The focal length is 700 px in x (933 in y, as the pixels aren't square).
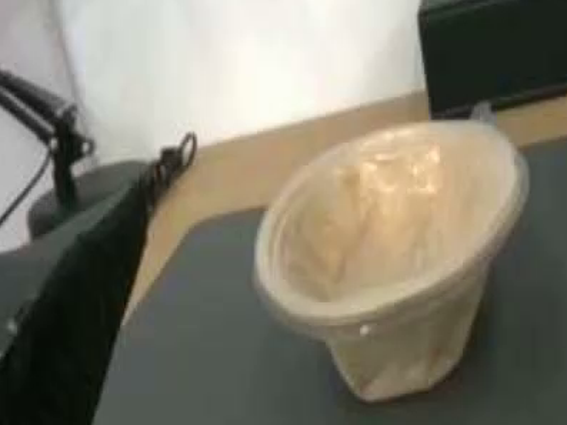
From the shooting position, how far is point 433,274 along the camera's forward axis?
0.309 meters

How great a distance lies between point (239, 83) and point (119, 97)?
17.0 cm

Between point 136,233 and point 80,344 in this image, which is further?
point 136,233

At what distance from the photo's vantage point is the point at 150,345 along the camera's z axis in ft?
1.709

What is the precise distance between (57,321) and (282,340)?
376mm

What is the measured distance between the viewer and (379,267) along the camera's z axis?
0.447m

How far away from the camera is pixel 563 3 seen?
66.7 centimetres

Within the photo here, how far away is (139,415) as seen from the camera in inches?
17.73

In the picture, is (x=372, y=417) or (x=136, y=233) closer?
(x=136, y=233)

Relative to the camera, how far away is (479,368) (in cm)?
37.7

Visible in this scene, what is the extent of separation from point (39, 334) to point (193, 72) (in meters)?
0.864

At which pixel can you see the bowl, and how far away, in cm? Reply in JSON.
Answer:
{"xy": [394, 251], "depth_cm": 45.2}

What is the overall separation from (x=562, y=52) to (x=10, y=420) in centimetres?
68.3

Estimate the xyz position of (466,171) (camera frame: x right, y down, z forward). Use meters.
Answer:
(0.117, -0.019, 0.432)

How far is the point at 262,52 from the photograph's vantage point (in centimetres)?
91.5

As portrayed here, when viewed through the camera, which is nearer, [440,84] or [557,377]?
[557,377]

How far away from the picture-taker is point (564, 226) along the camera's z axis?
470 millimetres

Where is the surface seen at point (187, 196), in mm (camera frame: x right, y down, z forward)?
(-103, -13, 790)
